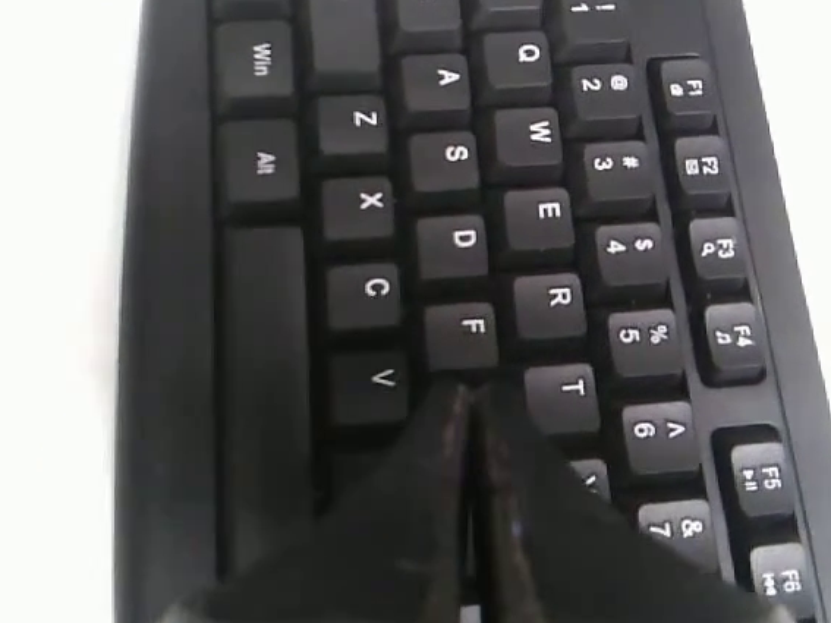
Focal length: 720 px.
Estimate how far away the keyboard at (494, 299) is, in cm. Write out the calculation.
Actual size ≈ 14.4 cm
Opposite edges: (123, 299), (803, 299)
Size in pixels = 803 - 123 = 680 px
Depth = focal length × actual size / size in pixels = 720 × 14.4 / 680 = 15.2 cm
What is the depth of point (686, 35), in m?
0.172
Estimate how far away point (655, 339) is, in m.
0.150
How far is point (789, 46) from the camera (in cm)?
19.1
